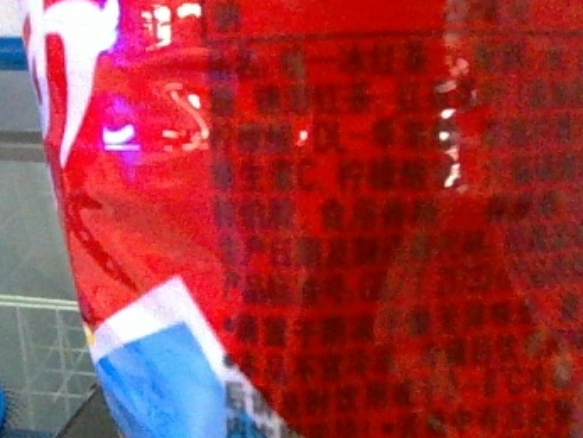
Input: So how far away from us is the surface at 284,413 in this picture?
Output: around 6.0 centimeters
Input: Estimate how far from the lens the surface at 201,337 is.
Output: around 6.0 centimeters
Input: What is the distance between the camera and the surface at 338,361?
Output: around 6.1 centimeters
Input: How far away from the viewer does the surface at 149,381 sit?
Output: around 6.3 centimeters
Input: How far back from the lens is the surface at 112,376?
Output: around 6.6 centimeters
Input: If you stretched a string from the surface at 149,381 straight to the surface at 284,413, how long would it be?
Output: around 1.3 centimeters
Input: How much is the distance from the surface at 201,337 to the surface at 112,376?
Output: around 1.2 centimeters
